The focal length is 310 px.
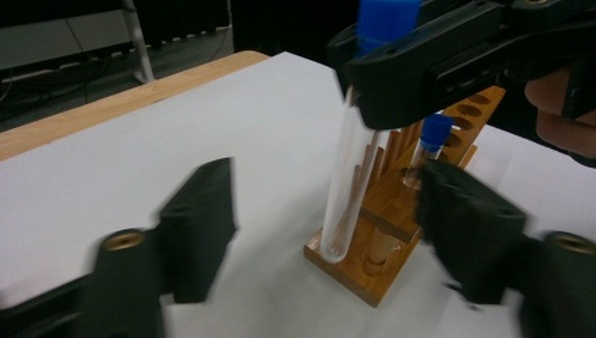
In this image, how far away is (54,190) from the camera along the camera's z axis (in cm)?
28.4

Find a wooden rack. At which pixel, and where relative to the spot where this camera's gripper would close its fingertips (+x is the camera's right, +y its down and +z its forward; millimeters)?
(392, 211), offset (45, 17, 61)

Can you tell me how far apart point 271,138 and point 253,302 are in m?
0.20

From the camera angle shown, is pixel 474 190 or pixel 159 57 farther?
pixel 159 57

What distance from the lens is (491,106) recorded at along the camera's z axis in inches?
11.14

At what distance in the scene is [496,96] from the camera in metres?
0.30

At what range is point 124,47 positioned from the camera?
6.476 feet

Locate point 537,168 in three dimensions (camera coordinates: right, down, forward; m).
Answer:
(0.282, -0.002, 0.356)

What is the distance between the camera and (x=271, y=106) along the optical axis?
425 mm

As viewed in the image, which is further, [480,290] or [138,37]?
[138,37]

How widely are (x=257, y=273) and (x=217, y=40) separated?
2.43 m

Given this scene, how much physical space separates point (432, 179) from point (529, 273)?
0.03 metres

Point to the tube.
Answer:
(347, 190)

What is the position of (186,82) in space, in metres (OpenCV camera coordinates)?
(-0.185, -0.144, 0.504)

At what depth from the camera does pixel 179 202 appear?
73 millimetres

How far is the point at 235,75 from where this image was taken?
0.49 m

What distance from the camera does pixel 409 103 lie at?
86 millimetres

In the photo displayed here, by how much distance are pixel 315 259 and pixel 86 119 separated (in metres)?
0.37

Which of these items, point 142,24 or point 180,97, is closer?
point 180,97
